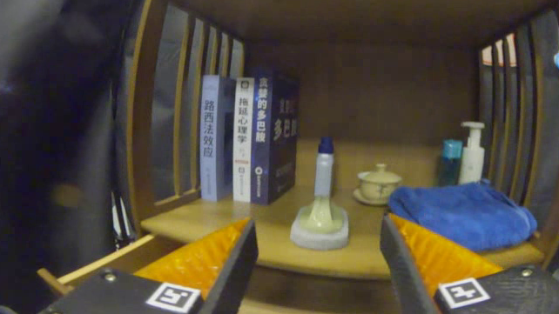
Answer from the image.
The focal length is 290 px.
distance camera to the blue cap at (326,146) (mm): 516
distance camera to the saucer at (372,199) (mm): 487
distance camera to the folded blue towel at (463,211) (mm): 313
distance camera to the spot at (283,175) (mm): 553
distance camera to the white pump bottle at (471,152) (mm): 437
distance camera to the spot at (449,21) (mm): 347
the spot at (245,70) z-depth (mm): 629
